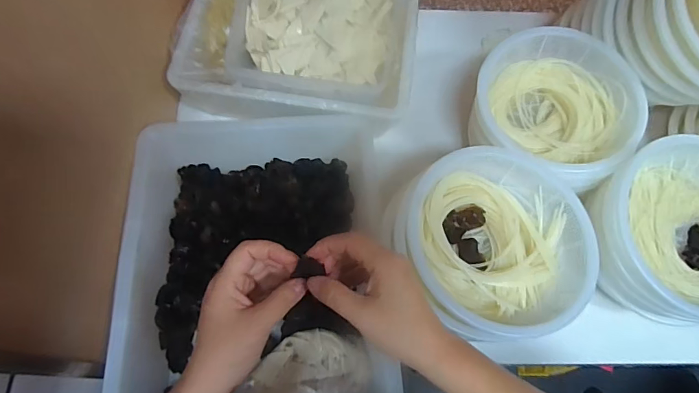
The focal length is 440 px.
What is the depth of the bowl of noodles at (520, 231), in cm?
44.6
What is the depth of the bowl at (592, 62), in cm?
52.7
